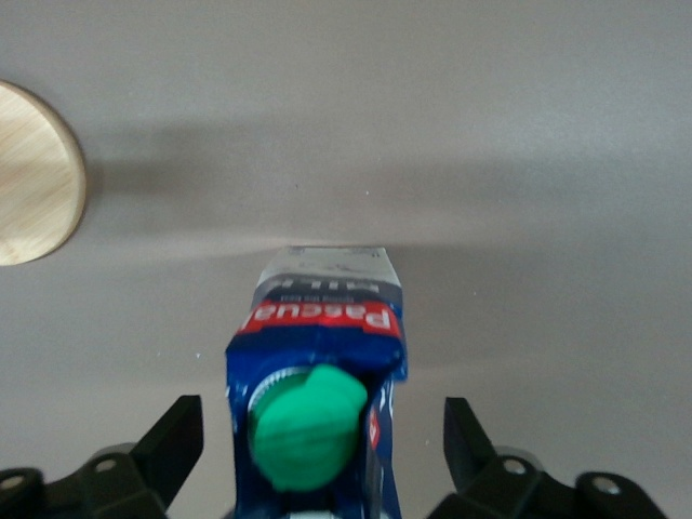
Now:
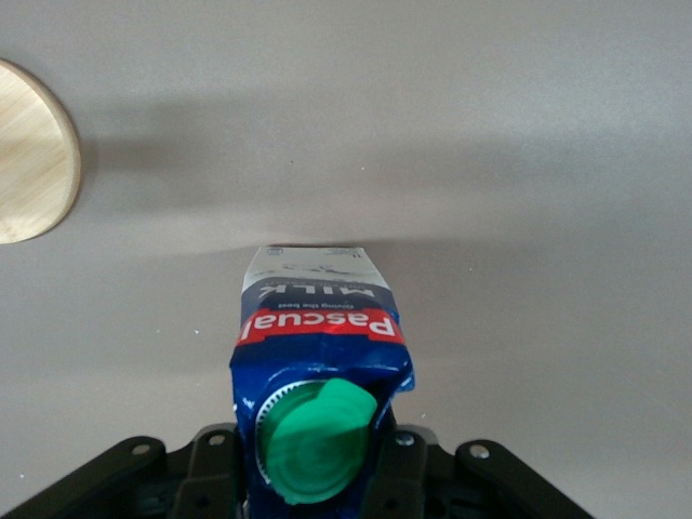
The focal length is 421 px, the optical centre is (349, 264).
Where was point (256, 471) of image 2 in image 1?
on the gripper
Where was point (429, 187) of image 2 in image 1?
[433, 211]
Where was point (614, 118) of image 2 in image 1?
[616, 145]
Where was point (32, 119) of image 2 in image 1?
[39, 143]
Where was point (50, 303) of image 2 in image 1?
[50, 325]
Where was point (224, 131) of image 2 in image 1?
[229, 155]
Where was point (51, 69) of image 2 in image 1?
[59, 94]
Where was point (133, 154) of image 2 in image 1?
[138, 177]
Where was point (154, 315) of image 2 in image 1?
[155, 337]
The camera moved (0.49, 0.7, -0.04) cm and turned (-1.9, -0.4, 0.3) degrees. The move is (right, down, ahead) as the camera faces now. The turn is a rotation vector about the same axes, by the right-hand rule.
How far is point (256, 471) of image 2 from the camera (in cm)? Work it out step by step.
In image 1: it moves with the camera, so can't triangulate
Estimated depth: about 11.8 cm
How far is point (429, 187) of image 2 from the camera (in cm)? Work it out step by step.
In image 1: (433, 211)
Lens distortion: small
Corrected for the turn = (433, 211) rotated by (1.9, 0.4, -0.3) degrees = (436, 196)
Parallax in y = 196 - 187 = 9 px, too small to triangulate
Estimated depth: about 29.8 cm
